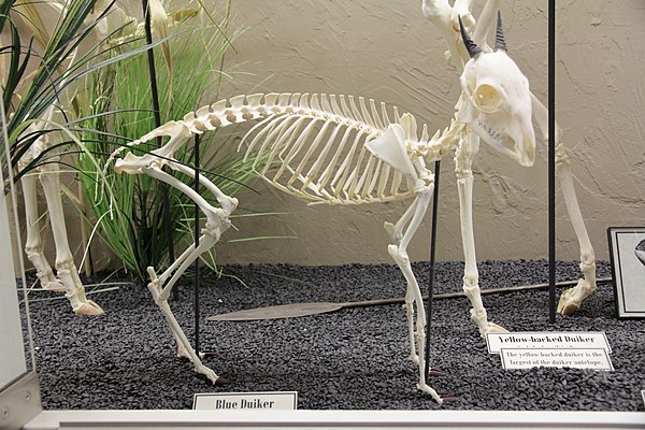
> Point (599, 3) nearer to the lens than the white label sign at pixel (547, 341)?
no
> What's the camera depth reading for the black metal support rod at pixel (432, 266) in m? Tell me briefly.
That's 1.41 m.
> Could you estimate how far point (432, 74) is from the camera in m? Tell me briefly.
Roughly 2.08 m.
